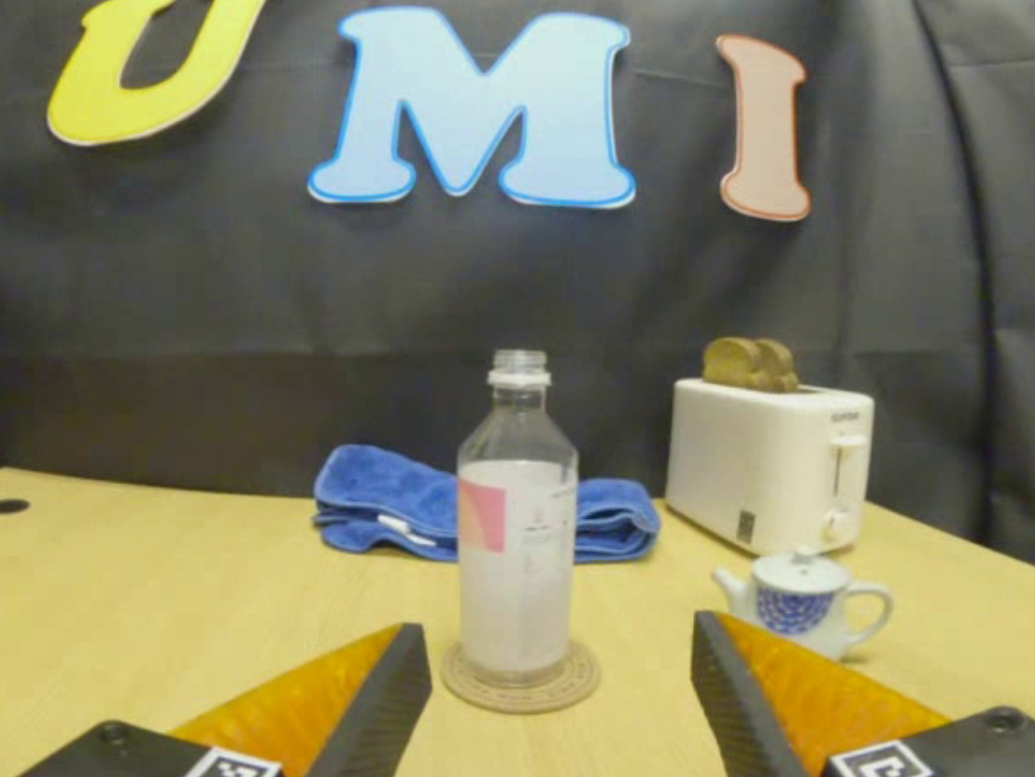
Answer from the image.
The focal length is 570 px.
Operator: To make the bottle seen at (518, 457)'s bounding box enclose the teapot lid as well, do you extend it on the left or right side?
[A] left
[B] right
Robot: [B]
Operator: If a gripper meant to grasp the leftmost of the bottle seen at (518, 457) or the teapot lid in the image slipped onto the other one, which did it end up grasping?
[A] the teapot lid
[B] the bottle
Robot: [A]
